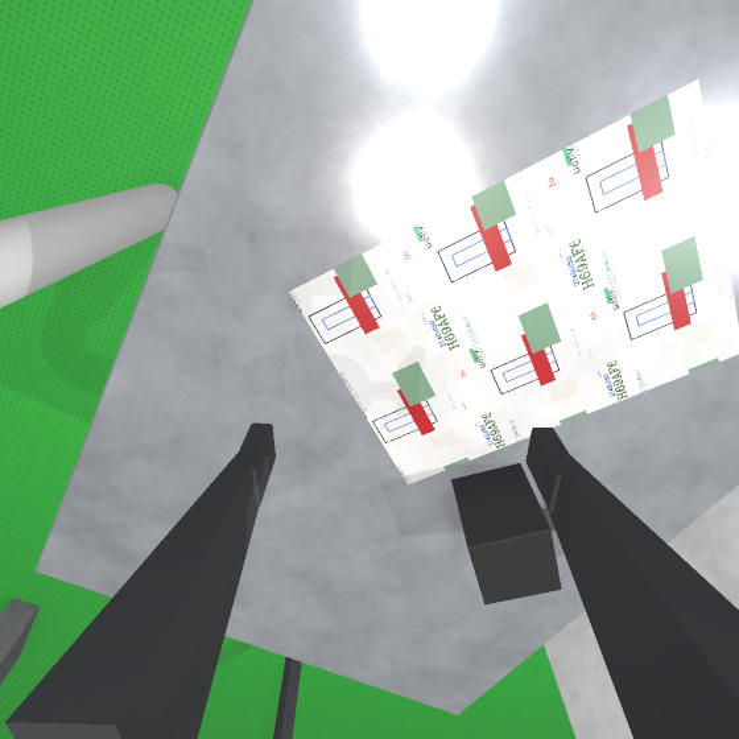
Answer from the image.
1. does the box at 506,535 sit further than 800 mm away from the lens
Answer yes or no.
no
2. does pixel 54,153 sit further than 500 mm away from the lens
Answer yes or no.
yes
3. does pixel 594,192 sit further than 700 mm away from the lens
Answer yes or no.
no
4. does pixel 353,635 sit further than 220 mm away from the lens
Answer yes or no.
yes
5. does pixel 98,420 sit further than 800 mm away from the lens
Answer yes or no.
no
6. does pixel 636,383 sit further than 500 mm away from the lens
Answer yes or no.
no
